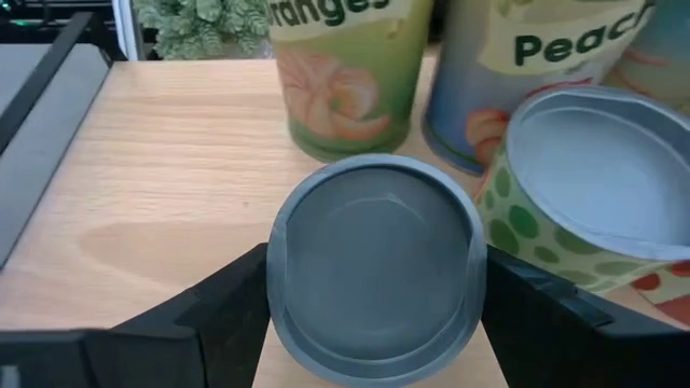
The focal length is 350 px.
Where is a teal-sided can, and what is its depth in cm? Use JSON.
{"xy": [376, 264], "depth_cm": 9.9}
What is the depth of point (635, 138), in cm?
12.0
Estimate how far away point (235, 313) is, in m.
0.07
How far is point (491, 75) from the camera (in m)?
0.13
